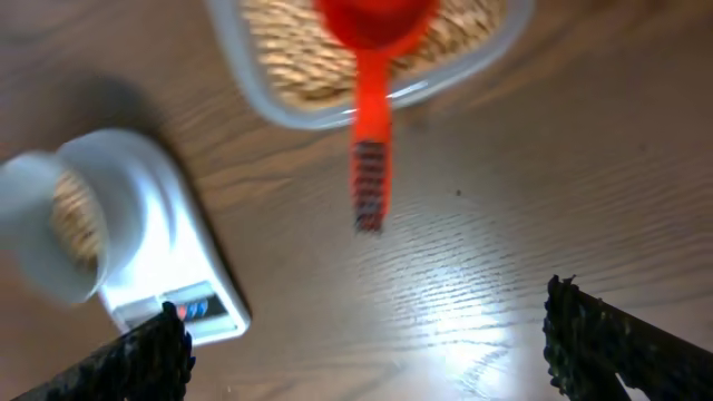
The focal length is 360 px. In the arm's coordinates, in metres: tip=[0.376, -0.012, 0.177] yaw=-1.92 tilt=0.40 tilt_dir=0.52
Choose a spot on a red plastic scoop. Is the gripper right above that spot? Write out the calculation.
Red plastic scoop: at (380, 27)
Going straight down, the gripper lands at: (432, 205)
Gap right in the picture ≈ -0.023 m
Gap up in the picture ≈ 0.107 m
Picture right, in the arm's axes = (cos(yaw), sin(yaw)) = (cos(-1.92), sin(-1.92)) = (-0.342, -0.940)
Picture up, in the arm's axes = (-sin(yaw), cos(yaw)) = (0.940, -0.342)
Move = gap right × picture right + gap up × picture up = -0.023 × (-0.342, -0.940) + 0.107 × (0.940, -0.342) = (0.108, -0.015) m
New position = tip + move = (0.376, -0.012) + (0.108, -0.015) = (0.484, -0.027) m
Length of the move = √(0.108² + (-0.015)²) = 0.109 m
Lined up (within 0.02 m)? 0.109 ≥ 0.02, so no
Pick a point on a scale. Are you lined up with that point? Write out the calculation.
Scale: at (174, 272)
Going straight down, the gripper lands at: (432, 205)
Gap right in the picture ≈ -0.229 m
Gap up in the picture ≈ -0.075 m
Picture right, in the arm's axes = (cos(yaw), sin(yaw)) = (cos(-1.92), sin(-1.92)) = (-0.342, -0.940)
Picture up, in the arm's axes = (-sin(yaw), cos(yaw)) = (0.940, -0.342)
Move = gap right × picture right + gap up × picture up = -0.229 × (-0.342, -0.940) + (-0.075) × (0.940, -0.342) = (0.008, 0.241) m
New position = tip + move = (0.376, -0.012) + (0.008, 0.241) = (0.384, 0.229) m
Length of the move = √(0.008² + 0.241²) = 0.241 m
Lined up (within 0.02 m)? 0.241 ≥ 0.02, so no
